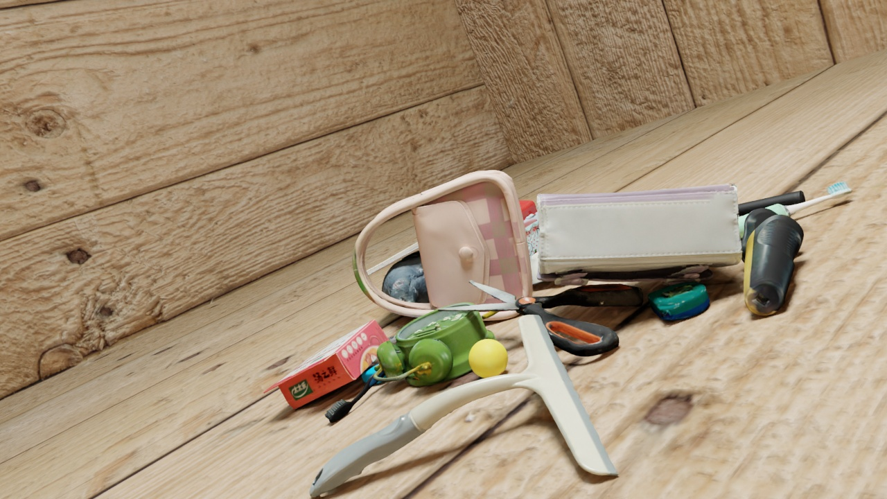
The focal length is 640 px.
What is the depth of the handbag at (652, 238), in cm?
69.3
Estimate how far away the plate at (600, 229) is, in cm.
93.9
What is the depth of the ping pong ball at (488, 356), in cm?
65.3
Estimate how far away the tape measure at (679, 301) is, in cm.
63.4
